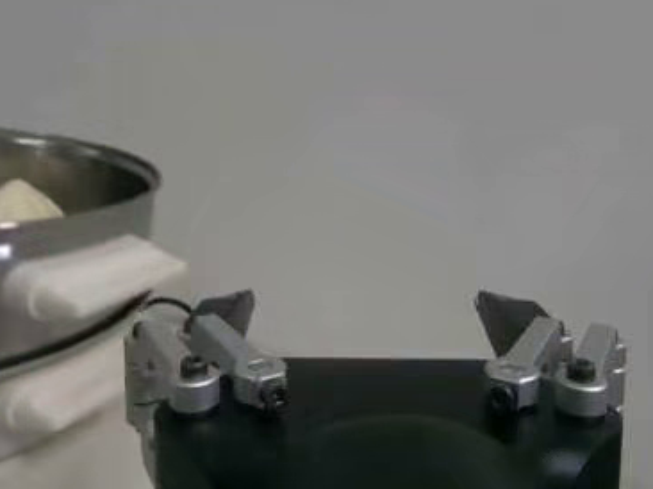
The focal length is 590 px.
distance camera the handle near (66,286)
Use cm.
Approximately 27.2 cm.
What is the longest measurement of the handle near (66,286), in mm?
About 87 mm, I think.
